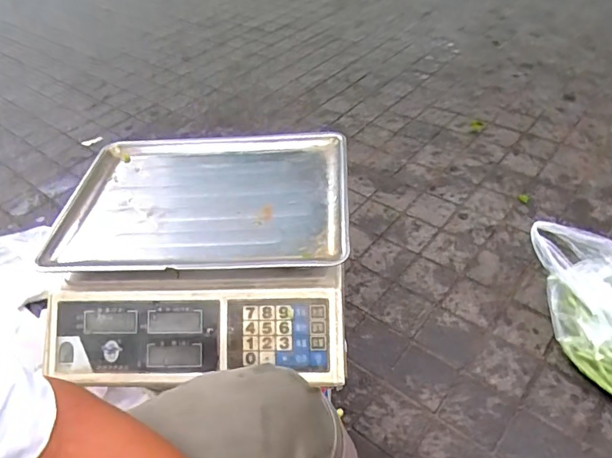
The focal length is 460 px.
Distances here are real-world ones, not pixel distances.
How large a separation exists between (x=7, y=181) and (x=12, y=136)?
0.32 m

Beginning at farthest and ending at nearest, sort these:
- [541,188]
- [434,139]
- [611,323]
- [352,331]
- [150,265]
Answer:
[434,139], [541,188], [352,331], [611,323], [150,265]

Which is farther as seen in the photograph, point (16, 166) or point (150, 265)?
point (16, 166)

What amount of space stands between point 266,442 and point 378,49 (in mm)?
1761

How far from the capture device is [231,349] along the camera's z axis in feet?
1.57

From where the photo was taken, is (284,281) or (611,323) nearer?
(284,281)

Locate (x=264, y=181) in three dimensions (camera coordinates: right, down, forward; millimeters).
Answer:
(-52, -60, 578)

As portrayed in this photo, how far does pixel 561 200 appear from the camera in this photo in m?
1.17

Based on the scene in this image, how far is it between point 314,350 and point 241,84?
1456 mm

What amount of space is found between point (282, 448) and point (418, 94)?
1.48 metres

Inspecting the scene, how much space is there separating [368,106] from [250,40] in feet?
2.51

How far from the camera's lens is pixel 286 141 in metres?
0.62

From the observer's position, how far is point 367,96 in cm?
159.2

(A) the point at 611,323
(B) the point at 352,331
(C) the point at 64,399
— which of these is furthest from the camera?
(B) the point at 352,331

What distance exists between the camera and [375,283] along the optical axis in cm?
102.6

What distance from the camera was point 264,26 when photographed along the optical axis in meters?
1.98

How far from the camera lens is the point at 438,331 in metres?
0.93

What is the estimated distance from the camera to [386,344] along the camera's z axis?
0.91 metres

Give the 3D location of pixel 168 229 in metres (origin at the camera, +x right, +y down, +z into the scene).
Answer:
(-0.157, 0.000, 0.527)

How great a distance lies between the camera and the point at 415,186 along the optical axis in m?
1.24

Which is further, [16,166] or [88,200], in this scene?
[16,166]

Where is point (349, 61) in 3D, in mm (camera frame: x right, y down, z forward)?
(169, -655, 1790)

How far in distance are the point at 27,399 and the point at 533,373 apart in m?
0.83
